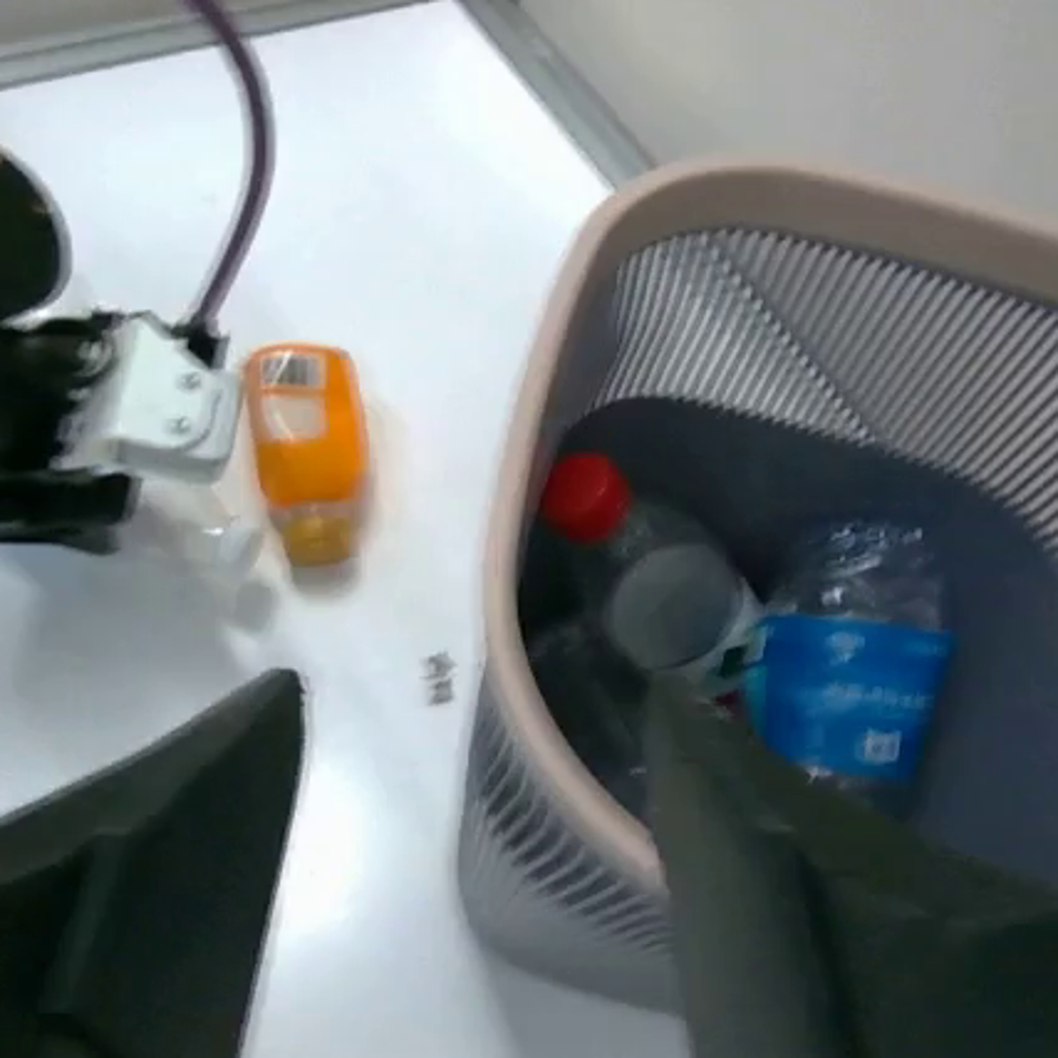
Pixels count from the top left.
If the arm picks up objects in order from the left of the image to the right, which does it grab first, the blue-labelled bottle seen at 853,640 or the orange bottle seen at 303,397? The orange bottle.
If the bin seen at 794,348 were slid sideways to the farther side edge of the photo, which edge would it reach, left or right? Left.
Which vertical edge of the frame is the closest one to the blue-labelled bottle seen at 853,640, right or left? Right.
To move the bin seen at 794,348 closer to the middle of the picture, which way would it have to go, right or left? Left.
If this photo were flipped upside down, would the blue-labelled bottle seen at 853,640 appear above the orange bottle seen at 303,397? Yes.
